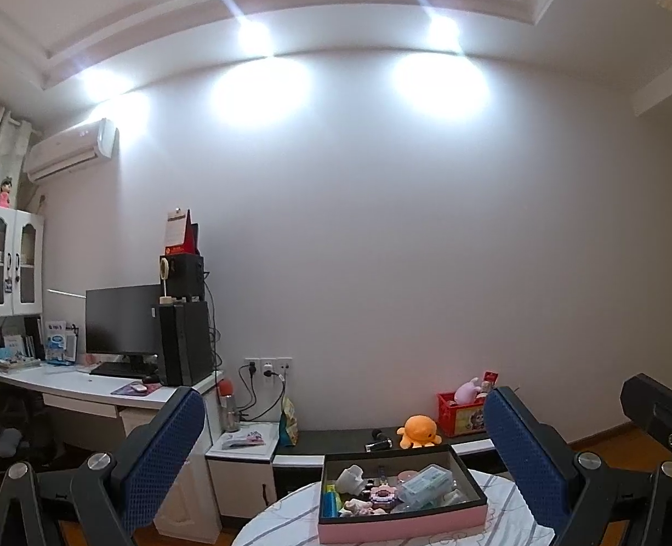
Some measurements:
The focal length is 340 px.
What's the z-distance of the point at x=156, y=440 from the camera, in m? Around 0.08m.
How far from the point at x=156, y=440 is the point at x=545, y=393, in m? Approximately 2.05m.
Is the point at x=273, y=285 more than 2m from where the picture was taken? no
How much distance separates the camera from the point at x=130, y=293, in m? Estimated at 1.48m.
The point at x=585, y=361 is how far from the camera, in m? The camera is 1.58m from the point at x=585, y=361.
